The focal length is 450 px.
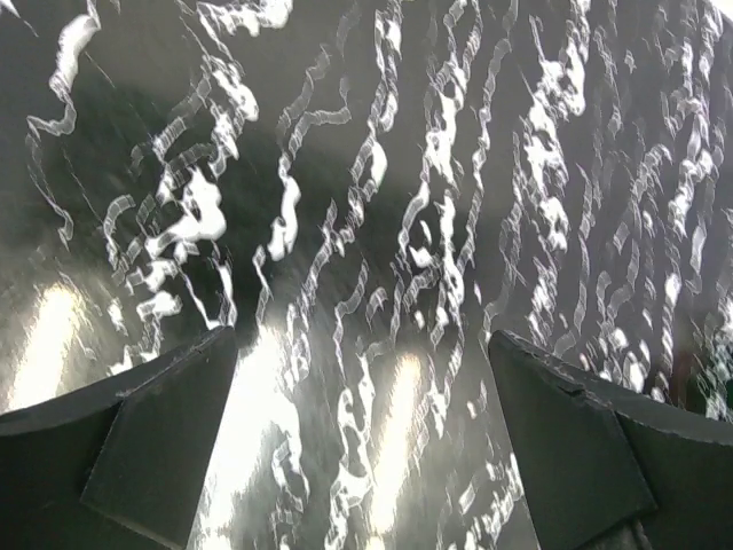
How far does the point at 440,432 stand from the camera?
1.152 feet

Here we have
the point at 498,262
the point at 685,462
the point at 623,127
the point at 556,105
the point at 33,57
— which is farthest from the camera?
the point at 623,127

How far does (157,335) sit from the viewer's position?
26.5 cm

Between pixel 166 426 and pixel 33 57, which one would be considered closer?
pixel 166 426

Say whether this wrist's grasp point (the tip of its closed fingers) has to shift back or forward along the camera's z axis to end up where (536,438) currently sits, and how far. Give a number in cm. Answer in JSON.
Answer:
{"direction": "back", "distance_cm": 3.8}

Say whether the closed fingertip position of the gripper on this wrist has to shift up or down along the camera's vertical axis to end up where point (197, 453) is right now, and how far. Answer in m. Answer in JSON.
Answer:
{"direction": "down", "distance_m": 0.026}

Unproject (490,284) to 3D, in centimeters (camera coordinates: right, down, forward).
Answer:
(10.3, 0.5, 37.4)

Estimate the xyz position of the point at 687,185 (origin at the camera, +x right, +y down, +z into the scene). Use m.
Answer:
(0.360, -0.106, 0.497)

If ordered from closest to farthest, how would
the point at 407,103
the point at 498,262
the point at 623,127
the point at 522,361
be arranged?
the point at 522,361, the point at 407,103, the point at 498,262, the point at 623,127

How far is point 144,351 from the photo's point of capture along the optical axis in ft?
0.861

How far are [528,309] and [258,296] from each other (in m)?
0.235

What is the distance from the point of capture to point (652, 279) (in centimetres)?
46.7

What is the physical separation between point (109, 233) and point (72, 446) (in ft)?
0.727

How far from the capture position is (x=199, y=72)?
10.90 inches

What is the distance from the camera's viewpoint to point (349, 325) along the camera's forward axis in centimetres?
31.9

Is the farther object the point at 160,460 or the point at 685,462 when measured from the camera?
the point at 160,460

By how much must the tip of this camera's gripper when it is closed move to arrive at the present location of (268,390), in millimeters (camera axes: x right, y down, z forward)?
(-64, 54, 144)

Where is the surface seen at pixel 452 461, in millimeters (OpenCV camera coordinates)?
(68, 146, 356)

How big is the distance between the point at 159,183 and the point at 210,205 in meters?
0.031

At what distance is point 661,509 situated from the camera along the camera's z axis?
0.210 ft

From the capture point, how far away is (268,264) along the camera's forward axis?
0.295 m

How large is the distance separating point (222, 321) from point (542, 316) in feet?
0.899

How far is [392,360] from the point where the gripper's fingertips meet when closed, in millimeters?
190

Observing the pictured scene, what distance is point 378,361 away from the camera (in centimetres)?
32.8

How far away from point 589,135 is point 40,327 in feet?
1.525

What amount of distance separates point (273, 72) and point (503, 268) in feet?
0.772

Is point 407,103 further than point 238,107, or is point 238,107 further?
point 407,103
